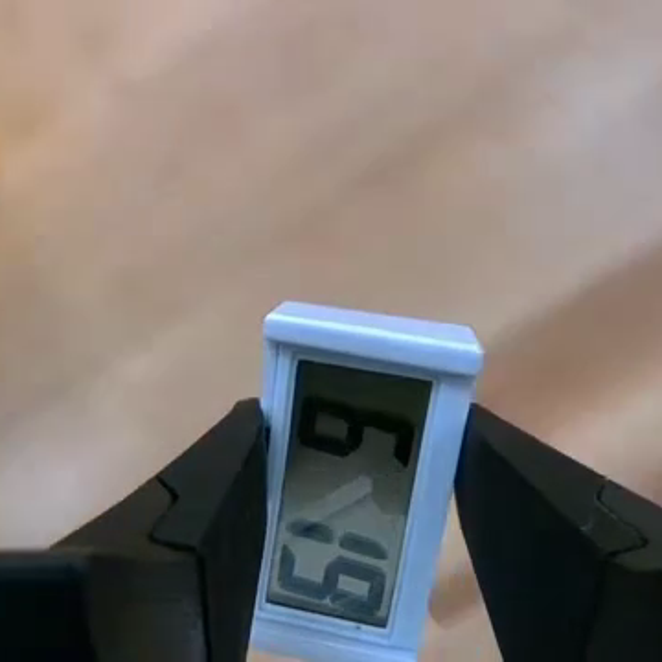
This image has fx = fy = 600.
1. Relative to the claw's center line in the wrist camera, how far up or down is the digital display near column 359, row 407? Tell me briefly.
About 0.012 m up.
